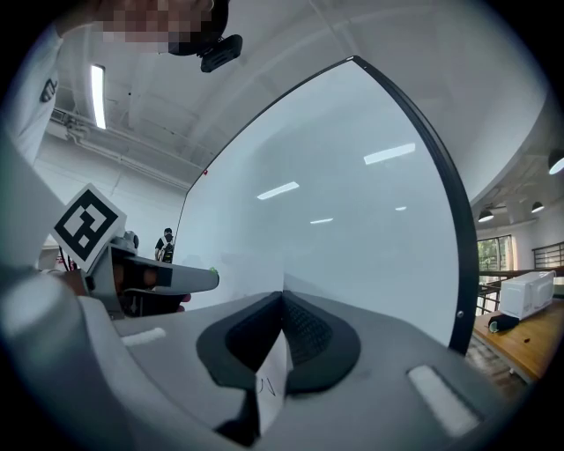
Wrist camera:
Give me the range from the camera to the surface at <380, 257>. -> The range from the camera to the surface at <380, 257> is 4 in.
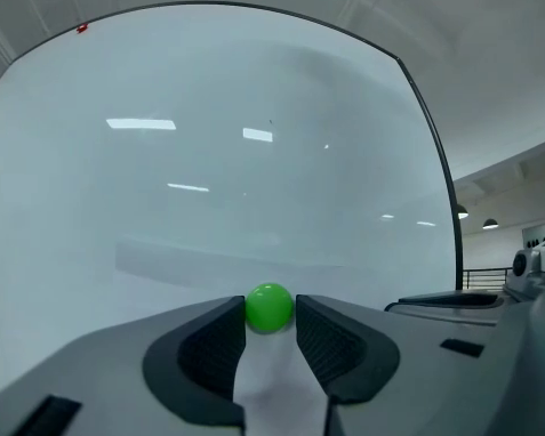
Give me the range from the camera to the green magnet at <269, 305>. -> The range from the camera to the green magnet at <269, 305> is 4 in.
